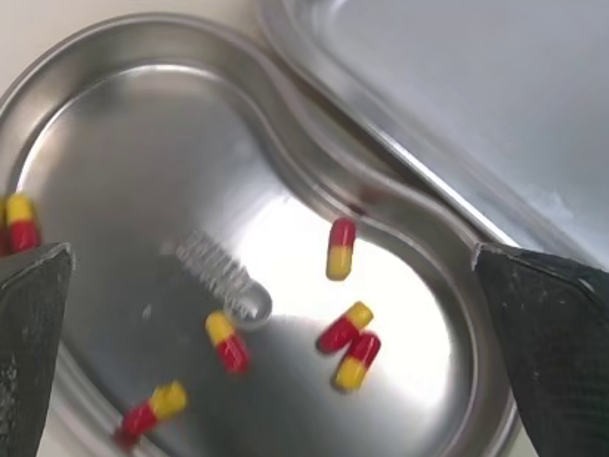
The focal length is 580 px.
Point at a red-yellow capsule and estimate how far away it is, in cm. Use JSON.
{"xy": [365, 348], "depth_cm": 17.5}
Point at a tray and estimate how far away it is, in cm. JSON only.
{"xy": [166, 151], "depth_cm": 20.8}
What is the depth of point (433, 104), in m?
0.208
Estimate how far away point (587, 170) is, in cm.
19.7
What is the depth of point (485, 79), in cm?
21.1
